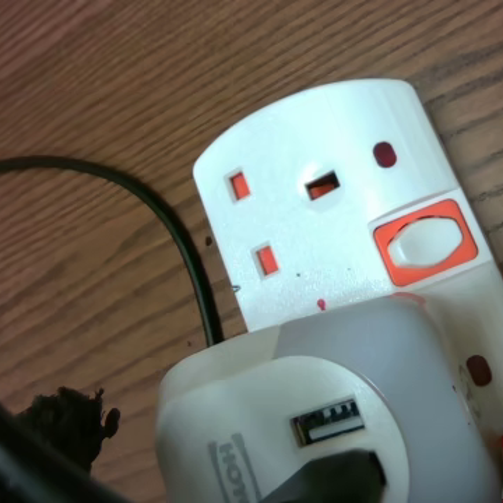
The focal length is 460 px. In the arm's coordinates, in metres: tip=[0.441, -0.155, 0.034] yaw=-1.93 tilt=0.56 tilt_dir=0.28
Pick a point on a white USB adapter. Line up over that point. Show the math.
White USB adapter: at (337, 407)
Spot straight below the gripper: (317, 416)
Gap right in the picture ~ 0.010 m
Gap up in the picture ~ 0.008 m
Picture right, in the arm's axes = (cos(yaw), sin(yaw)) = (cos(-1.93), sin(-1.93)) = (-0.352, -0.936)
Picture up, in the arm's axes = (-sin(yaw), cos(yaw)) = (0.936, -0.352)
Move = gap right * picture right + gap up * picture up = 0.010 * (-0.352, -0.936) + 0.008 * (0.936, -0.352) = (0.004, -0.012) m
New position = tip + move = (0.441, -0.155) + (0.004, -0.012) = (0.445, -0.167) m
Length of the move = sqrt(0.004**2 + (-0.012)**2) = 0.013 m
Lined up to begin with (within 0.02 m)? 0.013 < 0.02, so yes
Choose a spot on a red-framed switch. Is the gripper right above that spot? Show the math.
Red-framed switch: at (424, 243)
Spot straight below the gripper: (317, 416)
Gap right in the picture ~ 0.020 m
Gap up in the picture ~ 0.036 m
Picture right, in the arm's axes = (cos(yaw), sin(yaw)) = (cos(-1.93), sin(-1.93)) = (-0.352, -0.936)
Picture up, in the arm's axes = (-sin(yaw), cos(yaw)) = (0.936, -0.352)
Move = gap right * picture right + gap up * picture up = 0.020 * (-0.352, -0.936) + 0.036 * (0.936, -0.352) = (0.027, -0.031) m
New position = tip + move = (0.441, -0.155) + (0.027, -0.031) = (0.468, -0.186) m
Length of the move = sqrt(0.027**2 + (-0.031)**2) = 0.041 m
Lined up (within 0.02 m)? 0.041 >= 0.02, so no
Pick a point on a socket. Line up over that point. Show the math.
Socket: at (323, 210)
Spot straight below the gripper: (317, 416)
Gap right in the picture ~ -0.006 m
Gap up in the picture ~ 0.045 m
Picture right, in the arm's axes = (cos(yaw), sin(yaw)) = (cos(-1.93), sin(-1.93)) = (-0.352, -0.936)
Picture up, in the arm's axes = (-sin(yaw), cos(yaw)) = (0.936, -0.352)
Move = gap right * picture right + gap up * picture up = -0.006 * (-0.352, -0.936) + 0.045 * (0.936, -0.352) = (0.044, -0.010) m
New position = tip + move = (0.441, -0.155) + (0.044, -0.010) = (0.485, -0.165) m
Length of the move = sqrt(0.044**2 + (-0.010)**2) = 0.045 m
Lined up to begin with (within 0.02 m)? 0.045 >= 0.02, so no
